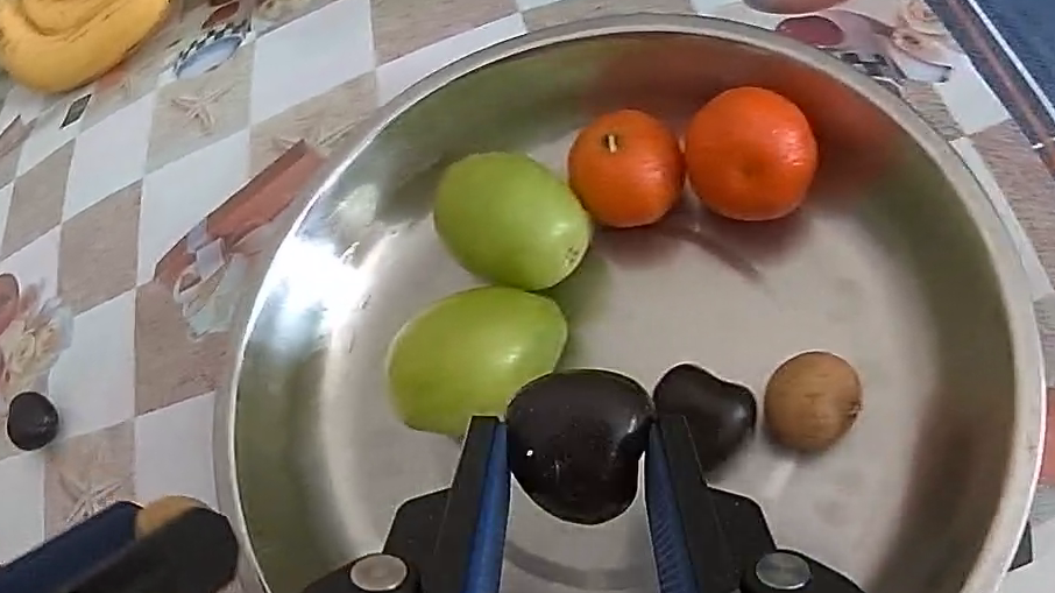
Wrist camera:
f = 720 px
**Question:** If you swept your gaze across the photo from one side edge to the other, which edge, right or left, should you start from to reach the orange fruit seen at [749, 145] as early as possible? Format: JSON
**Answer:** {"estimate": "right"}

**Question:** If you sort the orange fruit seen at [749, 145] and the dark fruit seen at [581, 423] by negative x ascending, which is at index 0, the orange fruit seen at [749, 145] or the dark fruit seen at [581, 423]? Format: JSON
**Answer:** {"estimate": "the orange fruit"}

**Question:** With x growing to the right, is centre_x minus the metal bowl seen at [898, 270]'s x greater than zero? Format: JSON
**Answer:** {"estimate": "no"}

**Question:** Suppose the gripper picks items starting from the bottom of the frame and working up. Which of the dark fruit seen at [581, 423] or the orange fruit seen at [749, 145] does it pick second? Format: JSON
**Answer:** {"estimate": "the orange fruit"}

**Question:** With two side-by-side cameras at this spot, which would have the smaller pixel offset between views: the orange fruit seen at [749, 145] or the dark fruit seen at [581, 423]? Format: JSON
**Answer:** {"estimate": "the orange fruit"}

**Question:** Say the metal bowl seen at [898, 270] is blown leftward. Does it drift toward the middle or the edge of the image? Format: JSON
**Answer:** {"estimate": "the middle"}

